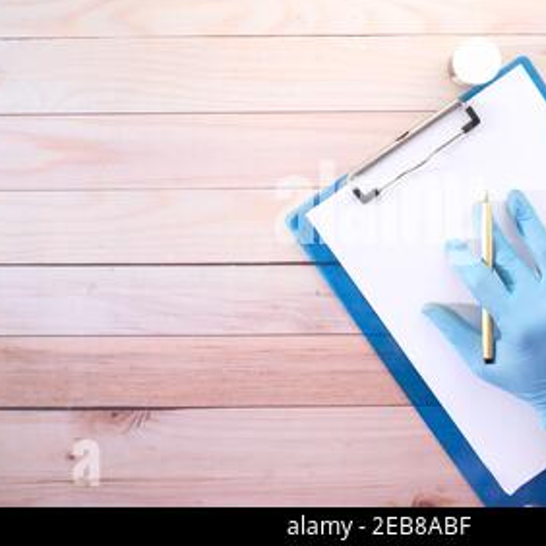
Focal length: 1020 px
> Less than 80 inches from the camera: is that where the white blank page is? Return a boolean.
True
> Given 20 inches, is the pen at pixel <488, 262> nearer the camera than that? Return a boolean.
False
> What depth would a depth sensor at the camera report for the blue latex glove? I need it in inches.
31.9 inches.
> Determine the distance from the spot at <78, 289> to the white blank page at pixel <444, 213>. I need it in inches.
12.3 inches.
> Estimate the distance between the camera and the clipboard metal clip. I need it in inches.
32.8 inches.
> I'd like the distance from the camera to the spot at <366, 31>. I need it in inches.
33.6 inches.
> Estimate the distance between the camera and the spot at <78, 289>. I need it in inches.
33.5 inches.
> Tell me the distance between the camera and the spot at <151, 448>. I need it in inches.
33.3 inches.
